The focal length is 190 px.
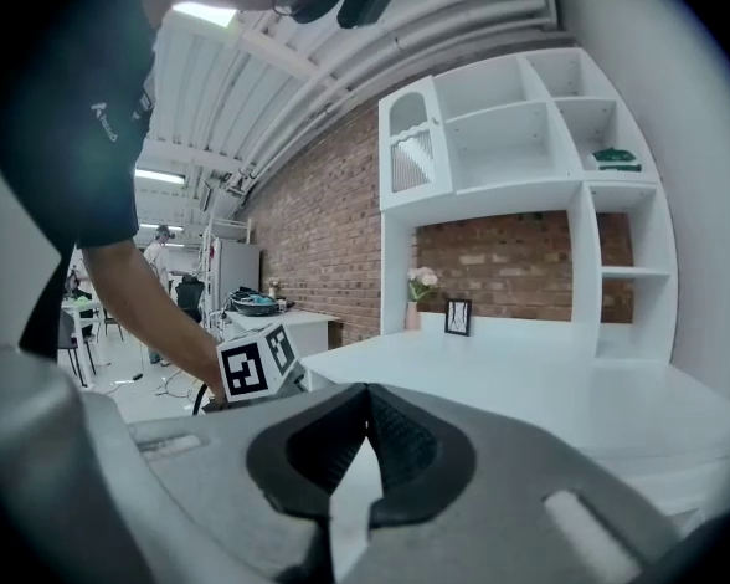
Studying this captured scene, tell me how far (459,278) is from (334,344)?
1.069 metres

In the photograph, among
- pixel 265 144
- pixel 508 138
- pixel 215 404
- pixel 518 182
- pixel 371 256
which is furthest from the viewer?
pixel 265 144

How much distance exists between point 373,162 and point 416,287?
3.300 ft

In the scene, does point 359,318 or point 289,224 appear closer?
point 359,318

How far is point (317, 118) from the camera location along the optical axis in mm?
1397

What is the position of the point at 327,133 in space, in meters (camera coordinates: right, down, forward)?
(-0.398, -1.632, 1.565)

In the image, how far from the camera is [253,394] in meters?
0.161

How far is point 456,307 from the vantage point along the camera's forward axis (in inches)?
30.48

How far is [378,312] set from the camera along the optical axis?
121.1cm

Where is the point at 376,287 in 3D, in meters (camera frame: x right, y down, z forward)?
(0.076, -0.028, 1.210)

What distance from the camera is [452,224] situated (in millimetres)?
872

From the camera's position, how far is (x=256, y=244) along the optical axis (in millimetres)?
2644

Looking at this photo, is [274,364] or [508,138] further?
[508,138]

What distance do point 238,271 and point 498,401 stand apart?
2.682 m

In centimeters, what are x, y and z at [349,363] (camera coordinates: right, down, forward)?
(-4.0, 18.3, 46.3)

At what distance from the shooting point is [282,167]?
217.1 cm

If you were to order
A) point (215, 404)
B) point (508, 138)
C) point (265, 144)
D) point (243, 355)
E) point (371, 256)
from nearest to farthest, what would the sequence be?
point (243, 355), point (215, 404), point (508, 138), point (371, 256), point (265, 144)

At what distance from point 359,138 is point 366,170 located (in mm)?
376

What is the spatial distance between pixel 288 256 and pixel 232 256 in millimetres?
845

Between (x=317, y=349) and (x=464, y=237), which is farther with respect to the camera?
(x=317, y=349)

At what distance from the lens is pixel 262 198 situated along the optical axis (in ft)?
8.440

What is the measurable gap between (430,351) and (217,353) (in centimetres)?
54.8

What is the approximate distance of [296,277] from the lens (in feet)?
6.110
